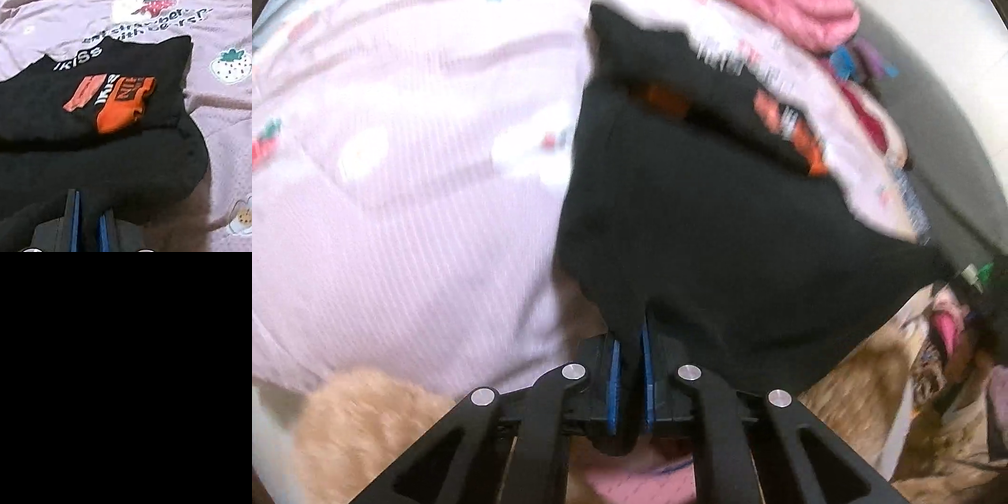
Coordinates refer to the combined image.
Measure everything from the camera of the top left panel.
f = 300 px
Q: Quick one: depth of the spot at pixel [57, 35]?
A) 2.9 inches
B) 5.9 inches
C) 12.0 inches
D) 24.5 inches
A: D
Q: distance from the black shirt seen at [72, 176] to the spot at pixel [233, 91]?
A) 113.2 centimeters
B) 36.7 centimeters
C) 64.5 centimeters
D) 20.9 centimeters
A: D
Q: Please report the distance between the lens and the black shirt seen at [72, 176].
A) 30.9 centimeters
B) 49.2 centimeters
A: A
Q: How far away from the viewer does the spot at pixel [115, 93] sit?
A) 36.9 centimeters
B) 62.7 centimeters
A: A
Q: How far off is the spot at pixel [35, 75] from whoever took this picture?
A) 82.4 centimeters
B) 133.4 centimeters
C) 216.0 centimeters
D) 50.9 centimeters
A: D
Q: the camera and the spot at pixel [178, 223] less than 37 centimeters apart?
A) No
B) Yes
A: B
